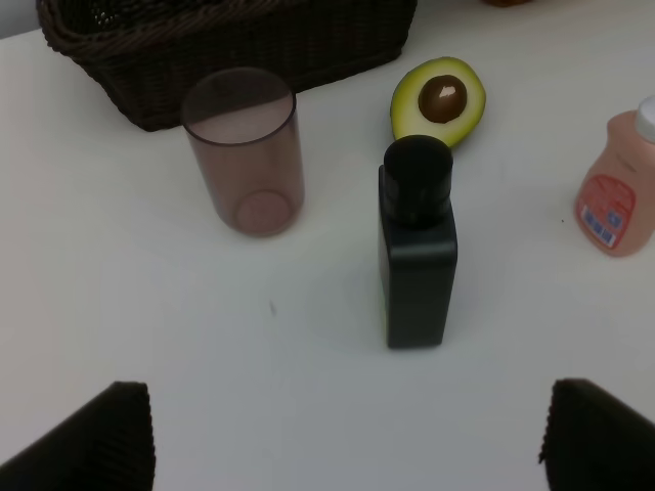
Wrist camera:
distance from the cup at pixel (244, 152) to the pump bottle at pixel (417, 247) is roughly one hundred seventeen millimetres
The camera is separated from the pink bottle at pixel (619, 188) by three hundred seventy-seven millimetres.
The straight-line distance between the point at (67, 452) and the pink bottle at pixel (619, 188) is three hundred sixty millimetres.
